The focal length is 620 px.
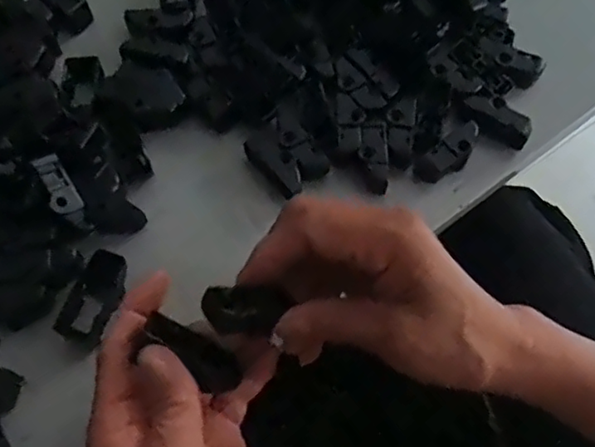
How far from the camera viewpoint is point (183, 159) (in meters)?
0.39

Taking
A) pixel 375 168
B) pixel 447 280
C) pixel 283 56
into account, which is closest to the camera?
pixel 447 280

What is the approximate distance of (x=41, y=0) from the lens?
1.385ft

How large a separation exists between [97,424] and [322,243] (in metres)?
0.12

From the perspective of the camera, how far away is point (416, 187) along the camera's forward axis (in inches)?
14.83

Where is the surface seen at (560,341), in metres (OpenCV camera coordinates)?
(0.122, 0.055, 0.288)

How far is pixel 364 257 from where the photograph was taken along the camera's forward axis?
0.847ft

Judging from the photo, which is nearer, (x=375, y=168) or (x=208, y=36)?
(x=375, y=168)

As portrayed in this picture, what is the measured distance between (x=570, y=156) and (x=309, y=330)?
0.87 metres

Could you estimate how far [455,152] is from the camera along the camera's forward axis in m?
0.37

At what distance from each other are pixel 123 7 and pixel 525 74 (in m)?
0.27

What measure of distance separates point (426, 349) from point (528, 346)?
0.05 m

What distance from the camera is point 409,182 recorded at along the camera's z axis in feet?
1.24

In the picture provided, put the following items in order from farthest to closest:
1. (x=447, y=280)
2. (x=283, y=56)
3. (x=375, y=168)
(x=283, y=56) → (x=375, y=168) → (x=447, y=280)

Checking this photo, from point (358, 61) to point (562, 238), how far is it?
249 millimetres

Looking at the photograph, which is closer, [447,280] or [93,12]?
[447,280]

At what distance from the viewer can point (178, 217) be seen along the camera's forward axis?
37.5 cm

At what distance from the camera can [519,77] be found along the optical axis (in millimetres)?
401

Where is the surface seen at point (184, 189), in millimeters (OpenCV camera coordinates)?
(-69, -21, 380)

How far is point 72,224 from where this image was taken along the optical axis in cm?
34.8

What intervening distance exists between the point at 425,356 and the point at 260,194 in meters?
0.15

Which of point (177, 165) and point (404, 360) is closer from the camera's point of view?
point (404, 360)

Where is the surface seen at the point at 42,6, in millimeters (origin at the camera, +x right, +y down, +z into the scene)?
(-172, -147, 421)
